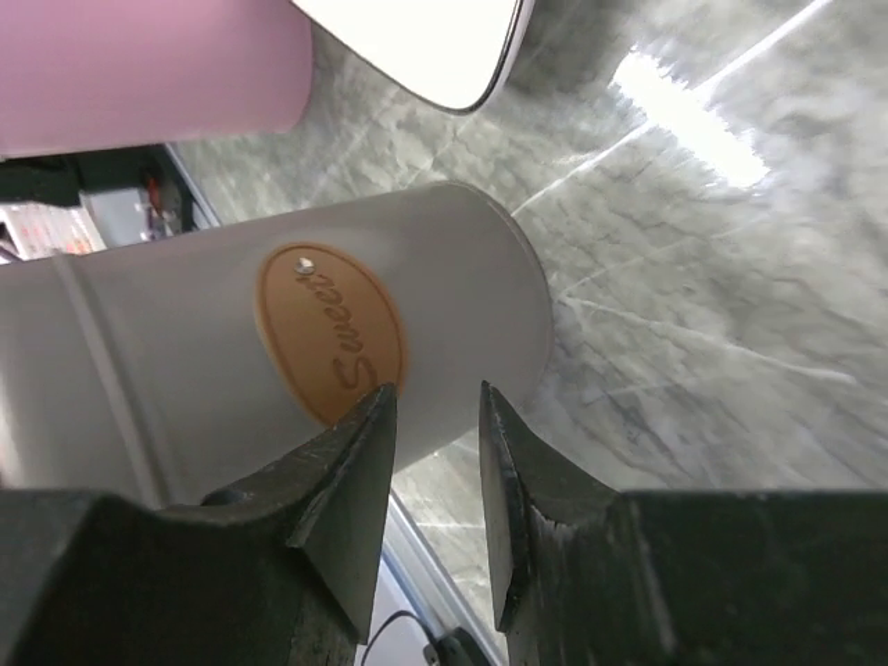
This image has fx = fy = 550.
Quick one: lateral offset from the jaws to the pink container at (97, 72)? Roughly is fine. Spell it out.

left: one hundred thirty-six millimetres

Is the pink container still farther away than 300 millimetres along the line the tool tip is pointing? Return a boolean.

false

